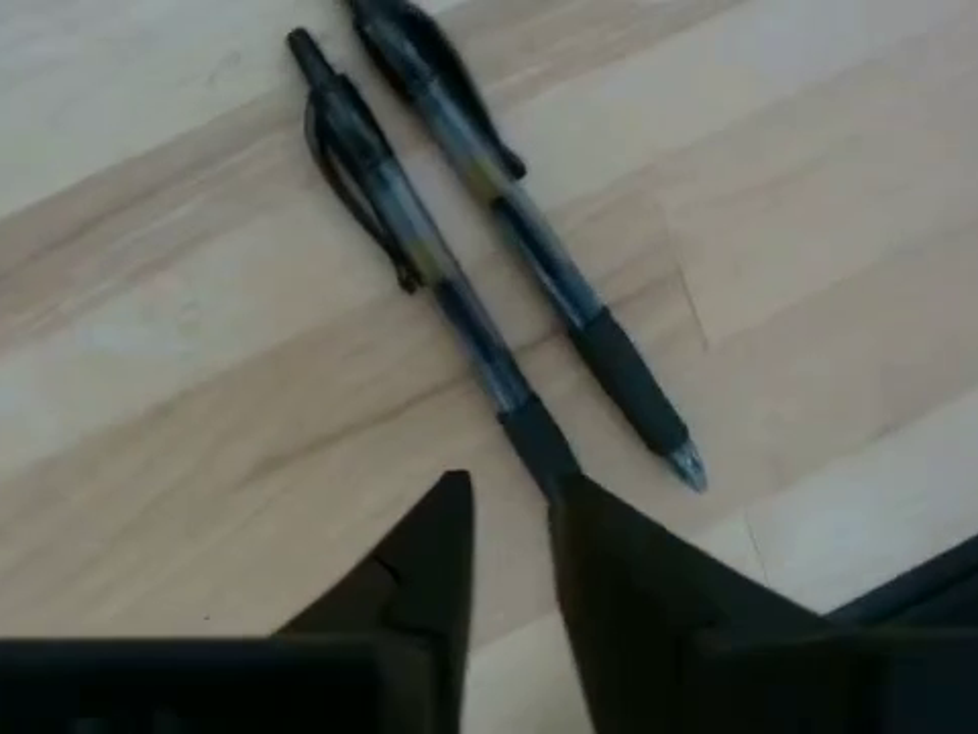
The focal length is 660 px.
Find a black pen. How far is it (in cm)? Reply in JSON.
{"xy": [353, 155], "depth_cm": 13.9}
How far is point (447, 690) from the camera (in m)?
0.061
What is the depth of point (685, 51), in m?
0.149
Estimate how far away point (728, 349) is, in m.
0.168
